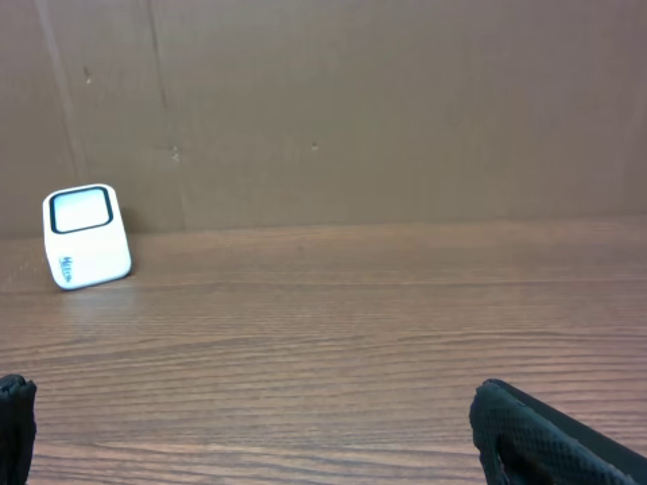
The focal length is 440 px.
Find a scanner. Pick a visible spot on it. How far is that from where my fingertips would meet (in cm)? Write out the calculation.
Where the fingertips would meet: pixel (263, 401), depth ~ 9.5 cm
Scanner: pixel (86, 236), depth ~ 50.8 cm
Ahead = object depth - fingertip depth = 50.8 - 9.5 = 41.3 cm
Right of the fingertips ~ -20.6 cm
Down from the fingertips ~ -4.0 cm
Straight-line distance = sqrt(ahead**2 + right**2 + down**2) = sqrt(41.3**2 + (-20.6)**2 + (-4.0)**2) = 46.3 cm
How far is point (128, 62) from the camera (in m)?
0.564
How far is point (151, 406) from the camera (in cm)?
34.4
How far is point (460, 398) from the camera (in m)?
0.328
